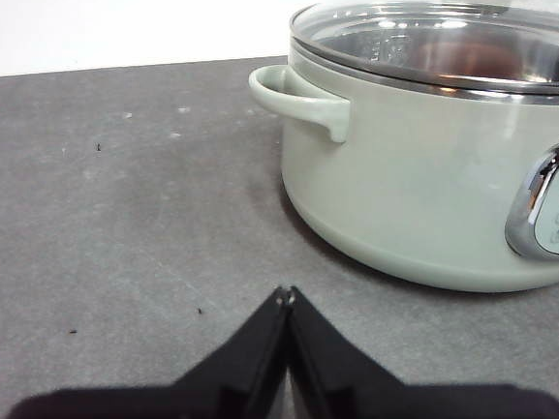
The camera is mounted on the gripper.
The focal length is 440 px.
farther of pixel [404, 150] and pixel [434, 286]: pixel [434, 286]
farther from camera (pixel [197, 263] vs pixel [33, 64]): pixel [33, 64]
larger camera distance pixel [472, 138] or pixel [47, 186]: pixel [47, 186]
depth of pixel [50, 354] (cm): 24.3
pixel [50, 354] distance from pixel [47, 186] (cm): 19.5
